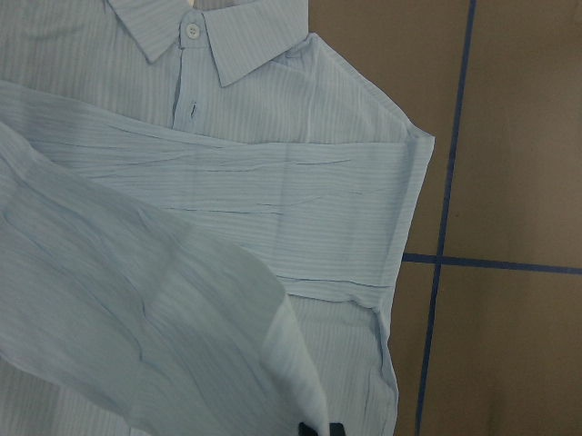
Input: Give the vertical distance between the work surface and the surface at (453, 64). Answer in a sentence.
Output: Its height is 0 millimetres.
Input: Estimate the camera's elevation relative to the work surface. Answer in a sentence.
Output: It's 370 millimetres up.
